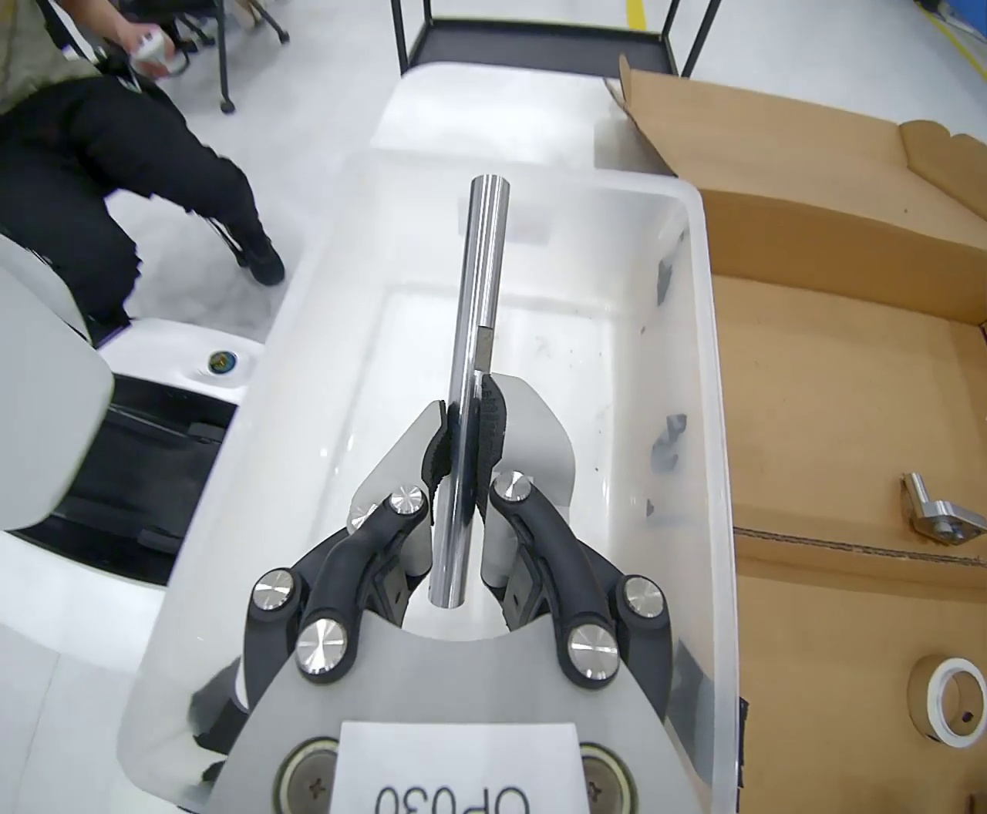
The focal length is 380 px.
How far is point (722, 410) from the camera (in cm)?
14.9
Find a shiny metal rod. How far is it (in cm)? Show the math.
Pixel: (480, 270)
Edges: (446, 608), (491, 174)
Apparent span = sqrt((491 - 446)^2 + (608 - 174)^2) = 436 px
True span ≈ 14.2 cm
Depth = focal length * true span / apparent span = 380 * 14.2 / 436 = 12.4 cm
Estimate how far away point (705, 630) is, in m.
0.127
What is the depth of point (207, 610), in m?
0.155
